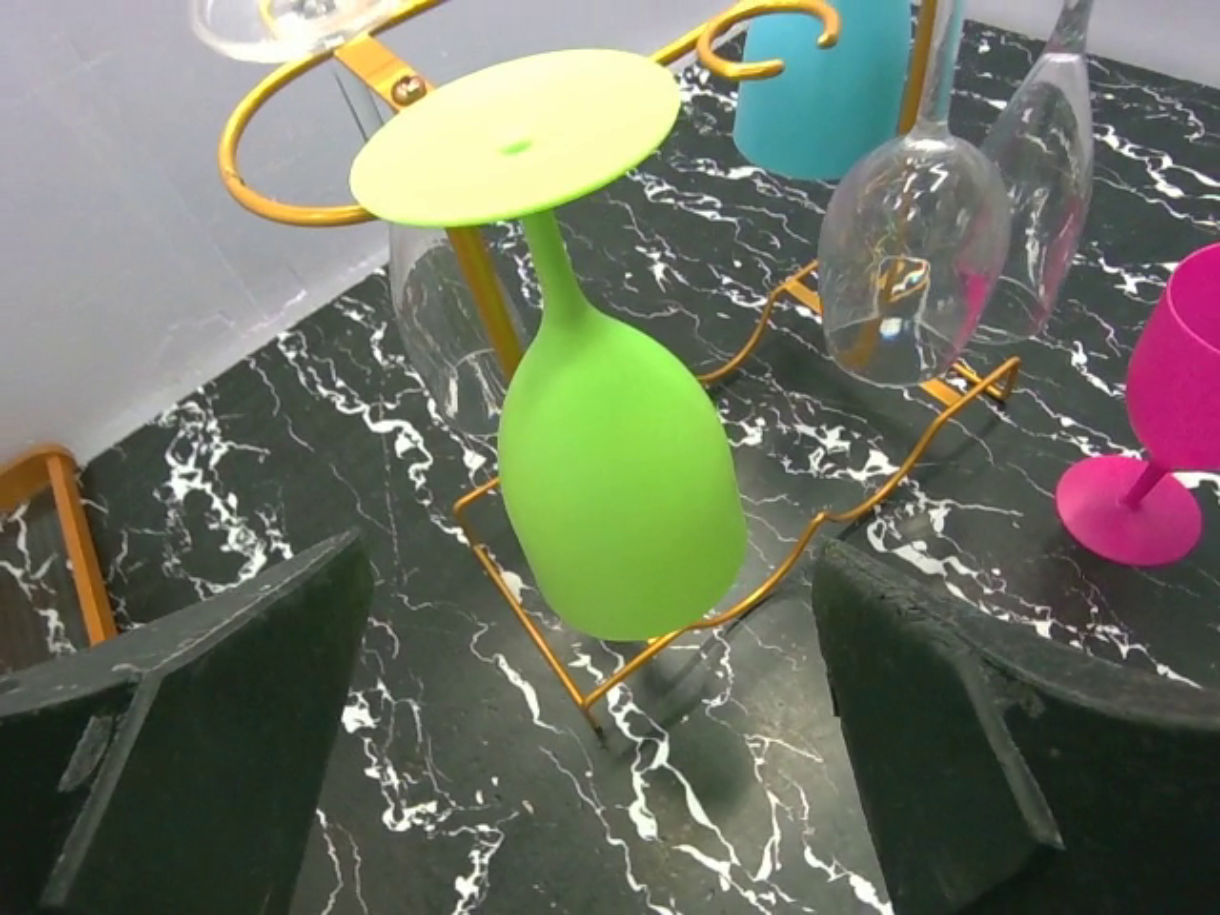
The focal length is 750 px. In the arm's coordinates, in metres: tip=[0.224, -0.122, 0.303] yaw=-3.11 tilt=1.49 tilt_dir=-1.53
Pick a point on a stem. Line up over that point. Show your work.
Stem: pixel (1146, 487)
Going straight down, the gripper lands at: (679, 822)
Error right in the image ≈ 0.272 m
Error up in the image ≈ 0.157 m
Image right, in the arm's axes = (cos(yaw), sin(yaw)) = (cos(-3.11), sin(-3.11)) = (-1.000, -0.032)
Image up, in the arm's axes = (-sin(yaw), cos(yaw)) = (0.032, -1.000)
Move = error right · image right + error up · image up = 0.272 · (-1.000, -0.032) + 0.157 · (0.032, -1.000) = (-0.267, -0.166) m
Goal = tip + move = (0.224, -0.122) + (-0.267, -0.166) = (-0.043, -0.288) m
Length of the move = √((-0.267)² + (-0.166)²) = 0.314 m
Lined up before the move (within 0.02 m)? 0.314 ≥ 0.02, so no
